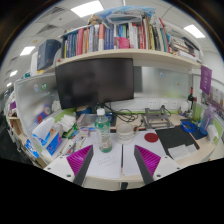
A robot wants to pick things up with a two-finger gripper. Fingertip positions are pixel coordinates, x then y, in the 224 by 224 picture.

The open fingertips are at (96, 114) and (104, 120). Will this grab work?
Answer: Yes

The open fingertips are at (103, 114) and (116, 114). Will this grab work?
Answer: No

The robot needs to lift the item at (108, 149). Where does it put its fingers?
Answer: [[94, 116], [108, 117]]

